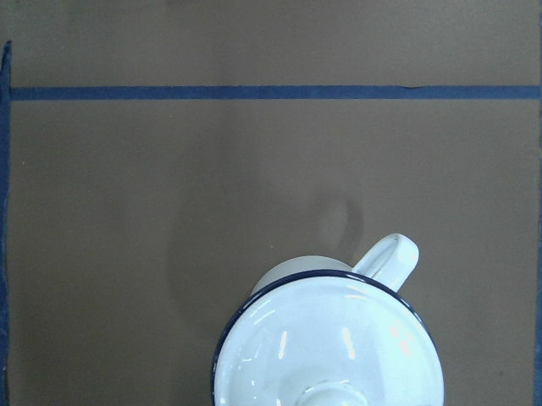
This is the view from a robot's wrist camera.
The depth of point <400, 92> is twenty-eight centimetres.
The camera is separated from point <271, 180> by twenty-nine centimetres.
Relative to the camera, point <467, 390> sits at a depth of twenty-eight centimetres.
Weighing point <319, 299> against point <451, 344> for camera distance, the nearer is point <319, 299>.
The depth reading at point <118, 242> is twenty-nine centimetres.
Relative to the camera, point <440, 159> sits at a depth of twenty-eight centimetres.
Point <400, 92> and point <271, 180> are eleven centimetres apart.
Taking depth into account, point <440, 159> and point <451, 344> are thirteen centimetres apart.
